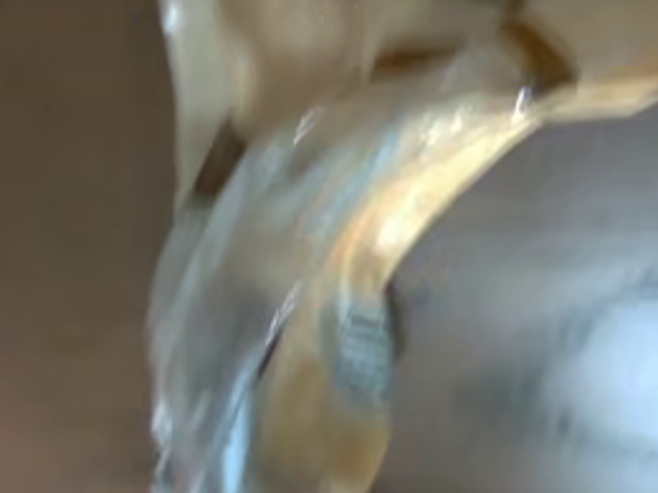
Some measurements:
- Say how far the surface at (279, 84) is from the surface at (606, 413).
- ~12.1 centimetres
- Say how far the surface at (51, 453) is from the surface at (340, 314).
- ~11.9 centimetres
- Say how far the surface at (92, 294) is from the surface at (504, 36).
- ~14.4 centimetres
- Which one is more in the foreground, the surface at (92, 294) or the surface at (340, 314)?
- the surface at (340, 314)
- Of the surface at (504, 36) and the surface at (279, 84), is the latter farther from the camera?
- yep
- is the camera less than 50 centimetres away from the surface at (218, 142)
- yep
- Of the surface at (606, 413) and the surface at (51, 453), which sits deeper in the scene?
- the surface at (51, 453)
